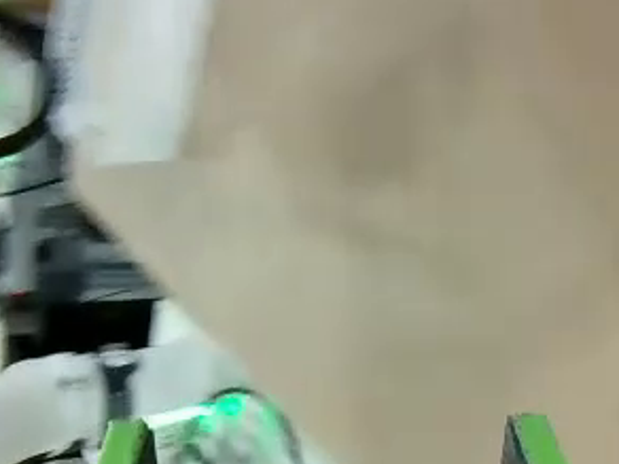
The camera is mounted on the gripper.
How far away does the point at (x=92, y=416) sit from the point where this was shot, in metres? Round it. approximately 0.83 metres
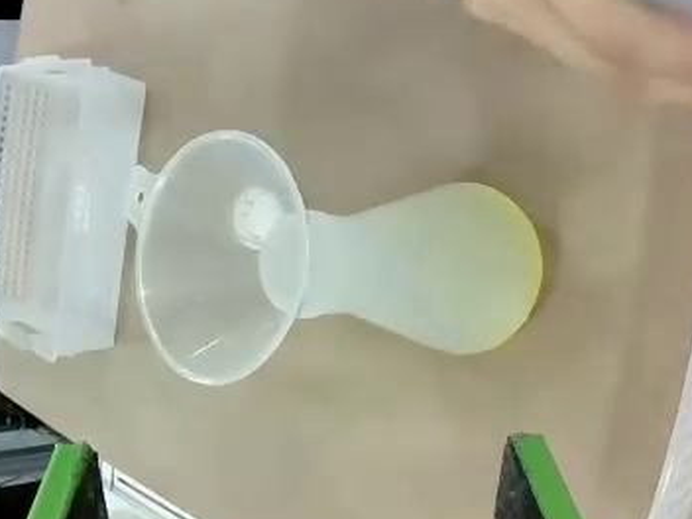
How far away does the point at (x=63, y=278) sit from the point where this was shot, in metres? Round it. approximately 0.62 metres
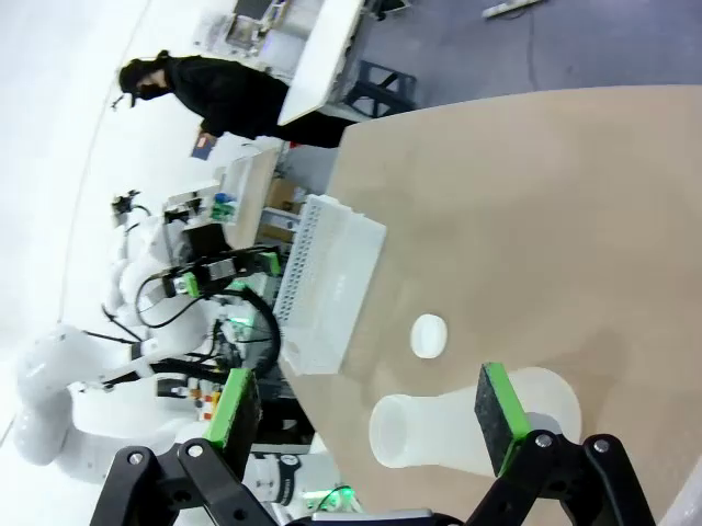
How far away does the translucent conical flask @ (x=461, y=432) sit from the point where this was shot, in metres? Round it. approximately 0.23 metres
